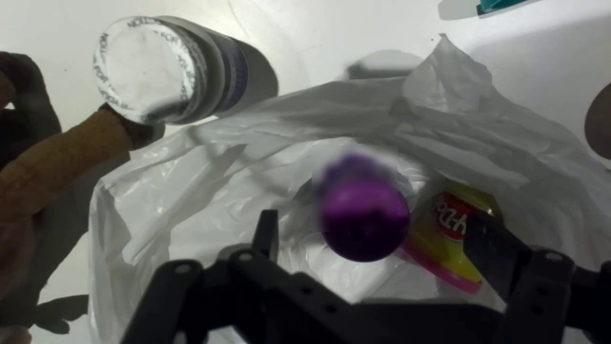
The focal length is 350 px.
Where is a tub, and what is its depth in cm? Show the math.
Pixel: (364, 222)
Endpoints: (319, 227), (398, 190)
Size in the image = sqrt((398 - 319)^2 + (227 - 190)^2) = 87 px
Actual size: about 4.3 cm
Distance = focal length * actual size / size in the image = 350 * 4.3 / 87 = 17.3 cm
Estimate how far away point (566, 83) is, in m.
0.204
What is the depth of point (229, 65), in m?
0.166
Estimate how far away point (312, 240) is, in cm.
23.4
